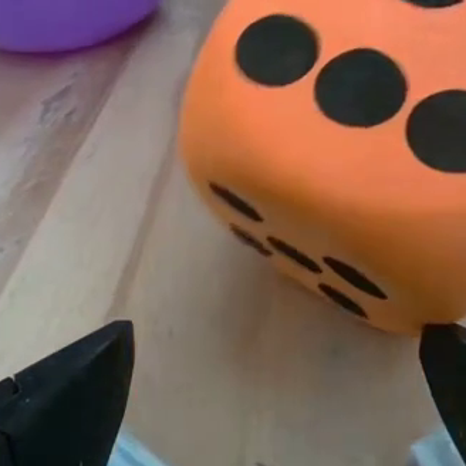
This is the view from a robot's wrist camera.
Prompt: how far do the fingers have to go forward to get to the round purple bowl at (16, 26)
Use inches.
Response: 7.4 inches.

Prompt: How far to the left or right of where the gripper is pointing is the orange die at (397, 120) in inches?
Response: Right: 0.7 inches.

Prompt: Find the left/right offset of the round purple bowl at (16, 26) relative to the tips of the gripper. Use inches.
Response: Left: 5.1 inches.

